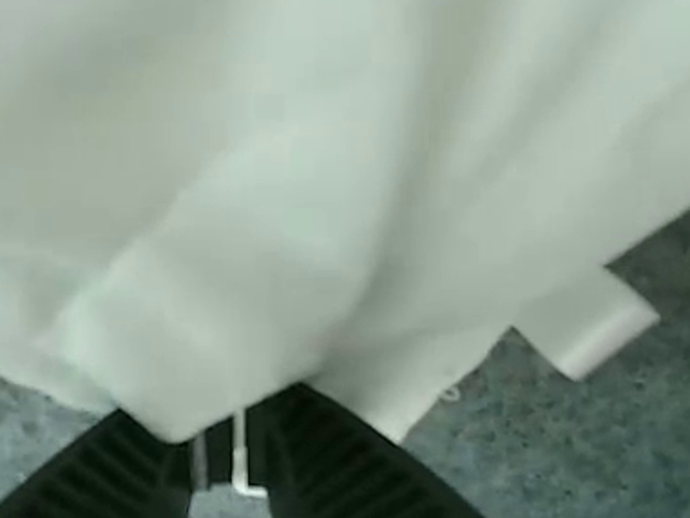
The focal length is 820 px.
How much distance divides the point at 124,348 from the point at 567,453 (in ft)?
0.27

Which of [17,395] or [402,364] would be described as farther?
[402,364]

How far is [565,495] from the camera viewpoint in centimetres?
15.5

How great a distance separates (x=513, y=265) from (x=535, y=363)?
1.8cm

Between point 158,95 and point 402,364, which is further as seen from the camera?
point 402,364

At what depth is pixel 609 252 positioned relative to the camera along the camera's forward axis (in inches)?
5.91

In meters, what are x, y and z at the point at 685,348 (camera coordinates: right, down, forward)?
(0.057, 0.015, 0.142)

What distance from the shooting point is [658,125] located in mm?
141

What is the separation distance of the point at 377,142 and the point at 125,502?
69 millimetres

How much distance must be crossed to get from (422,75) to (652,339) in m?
0.06

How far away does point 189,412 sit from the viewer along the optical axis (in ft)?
0.46

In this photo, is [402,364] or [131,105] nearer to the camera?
[131,105]

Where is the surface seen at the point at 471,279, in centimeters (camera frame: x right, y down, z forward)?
(2.3, 0.4, 15.1)

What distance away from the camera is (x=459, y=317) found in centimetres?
15.5

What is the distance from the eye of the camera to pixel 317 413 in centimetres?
13.8

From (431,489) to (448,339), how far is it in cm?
4.2

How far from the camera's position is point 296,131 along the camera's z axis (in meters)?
0.14

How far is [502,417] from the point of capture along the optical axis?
0.14 metres

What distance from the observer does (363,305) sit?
151mm

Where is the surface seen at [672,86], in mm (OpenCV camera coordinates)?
(54, -29, 139)

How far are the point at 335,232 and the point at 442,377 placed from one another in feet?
0.12
